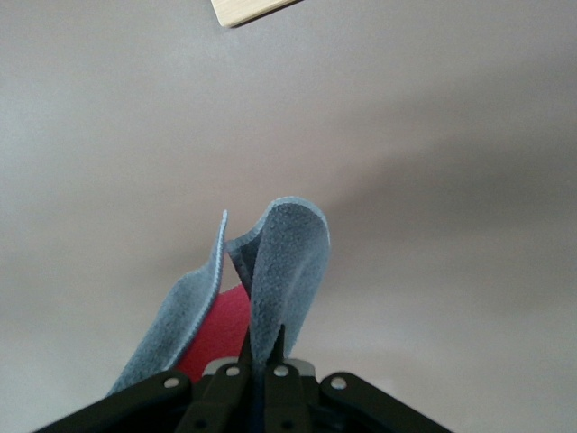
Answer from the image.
Operator: How far away does the cloth located at x=288, y=262 sit from the point where this was shot? Tell me briefly.
Robot: 0.144 metres from the camera.
Operator: Tell me which of the spot at pixel x=371, y=223 and the spot at pixel x=287, y=293 is more distant from the lens. Answer in a sentence.
Robot: The spot at pixel x=371, y=223, it's more distant.
Operator: Which is farther from the spot the photo was taken from, the spot at pixel x=303, y=340 or the spot at pixel x=255, y=108? Answer in a sentence.
Robot: The farther one is the spot at pixel x=303, y=340.
Operator: How far away does the spot at pixel x=377, y=166 sit from the point where this was shot? Answer in a sentence.
Robot: The depth is 0.398 metres.
Operator: Less than 0.84 metres between the lens and the spot at pixel x=57, y=119? Yes or no?
Robot: yes
Operator: What's the distance to the spot at pixel x=444, y=18 from the camera position? Answer in a sentence.
Robot: It's 0.326 metres away.
Operator: In three-dimensional space, how far apart are the spot at pixel x=287, y=293 and the cloth located at x=288, y=262? Tell me briefly.
Robot: About 0.013 metres.
